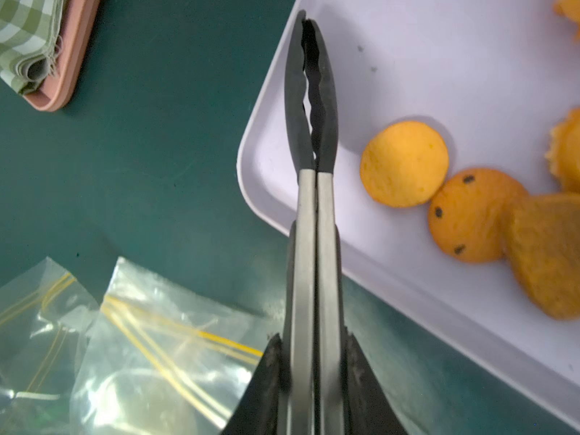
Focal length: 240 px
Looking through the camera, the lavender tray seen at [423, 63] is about 121 mm away.
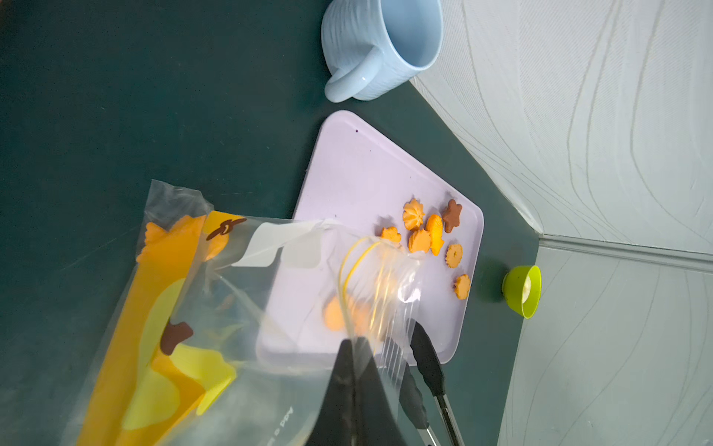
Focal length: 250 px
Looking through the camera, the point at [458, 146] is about 435 mm away.
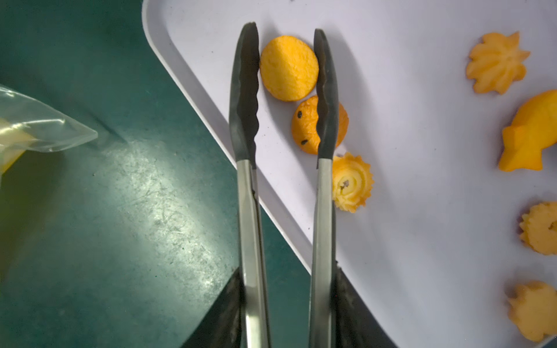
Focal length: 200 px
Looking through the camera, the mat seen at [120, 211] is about 154 mm away.
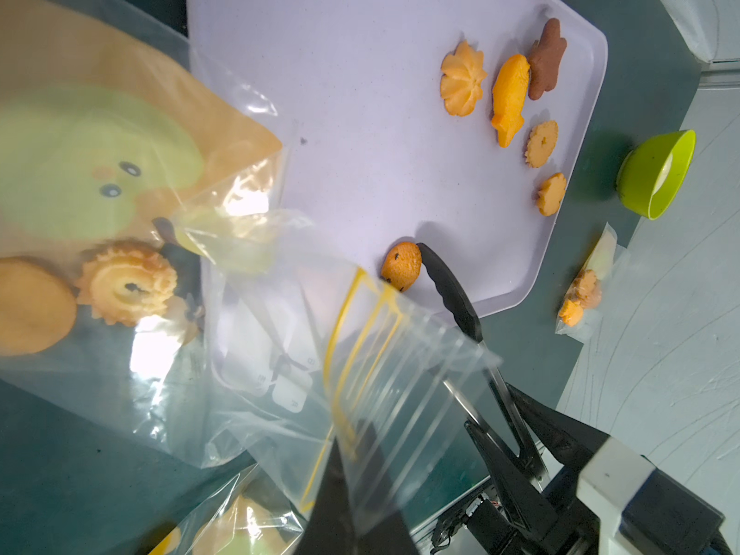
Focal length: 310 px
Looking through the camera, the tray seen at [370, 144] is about 204 mm away.
